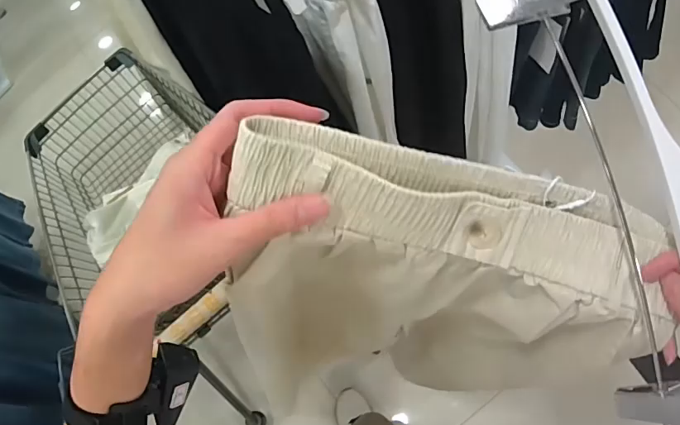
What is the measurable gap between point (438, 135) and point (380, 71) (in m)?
0.234

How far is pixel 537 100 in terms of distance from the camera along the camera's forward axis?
97.6 cm

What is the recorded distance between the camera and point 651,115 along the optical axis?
256mm

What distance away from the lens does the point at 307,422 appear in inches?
56.02

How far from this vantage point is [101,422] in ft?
0.953

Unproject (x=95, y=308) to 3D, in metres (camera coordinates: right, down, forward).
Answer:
(-0.142, 0.052, 0.267)

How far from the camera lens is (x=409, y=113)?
684 millimetres

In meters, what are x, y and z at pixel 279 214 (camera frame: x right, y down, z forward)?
(-0.032, 0.001, 0.273)

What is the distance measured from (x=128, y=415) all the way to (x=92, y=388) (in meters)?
0.041

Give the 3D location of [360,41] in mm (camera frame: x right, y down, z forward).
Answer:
(23, -185, 525)

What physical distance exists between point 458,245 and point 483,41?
18.78 inches

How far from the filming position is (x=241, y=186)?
273mm

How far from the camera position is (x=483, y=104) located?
2.710ft

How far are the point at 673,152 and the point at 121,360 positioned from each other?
0.360 metres

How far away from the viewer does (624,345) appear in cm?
29.6

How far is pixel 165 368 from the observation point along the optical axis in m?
0.344

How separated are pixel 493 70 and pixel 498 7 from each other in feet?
1.659
